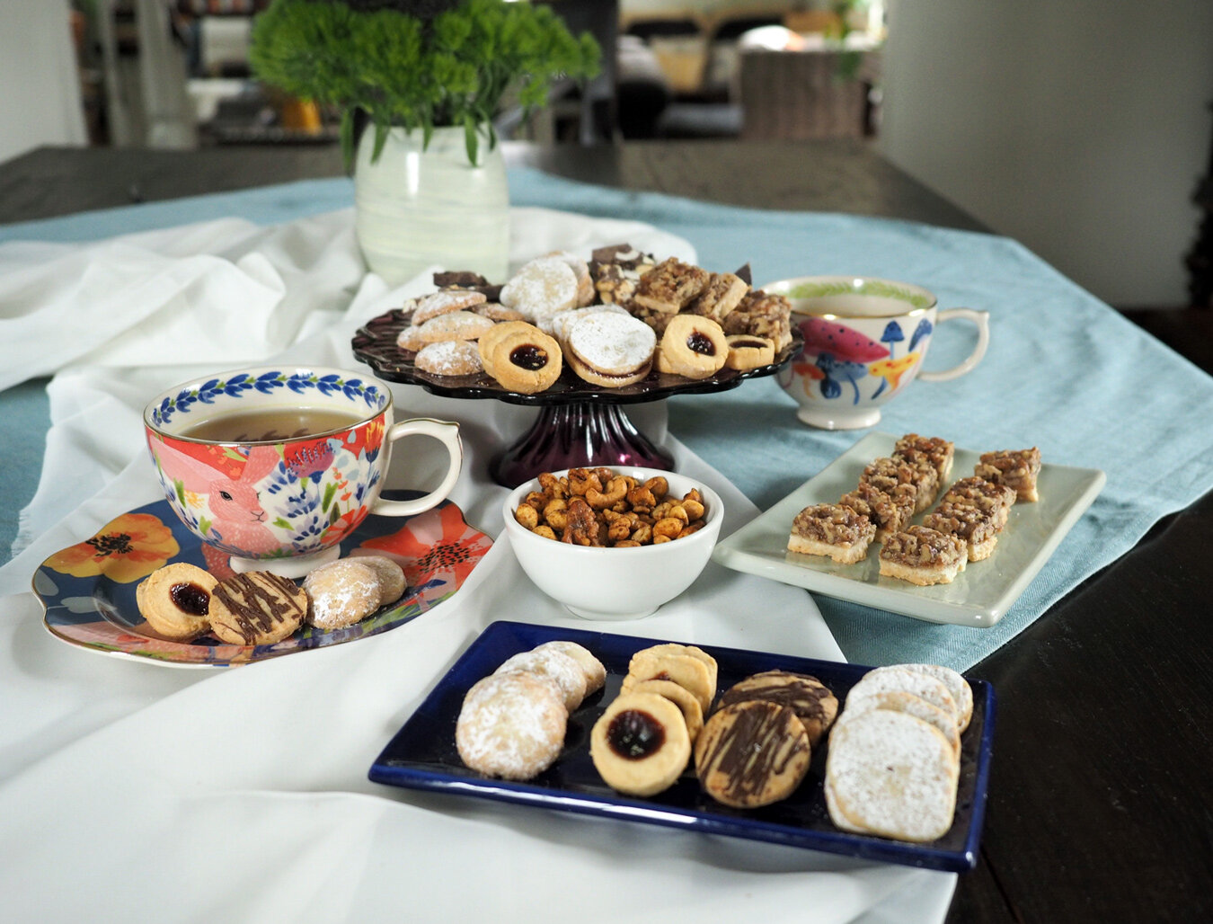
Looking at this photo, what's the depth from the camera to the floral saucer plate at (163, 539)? It's 0.784 m away.
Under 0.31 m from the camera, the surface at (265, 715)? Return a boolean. false
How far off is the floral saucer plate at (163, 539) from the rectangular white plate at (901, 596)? My estimate is 0.348 m.
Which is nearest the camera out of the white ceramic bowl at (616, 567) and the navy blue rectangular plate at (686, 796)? The navy blue rectangular plate is closer.
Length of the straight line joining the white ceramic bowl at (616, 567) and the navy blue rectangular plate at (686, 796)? Best guess: 0.133 m.
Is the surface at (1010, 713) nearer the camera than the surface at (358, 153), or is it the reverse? Looks like the surface at (1010, 713).
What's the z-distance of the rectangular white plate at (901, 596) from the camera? Roughly 0.717 m from the viewpoint.
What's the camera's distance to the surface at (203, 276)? Looks like 1.068 m.
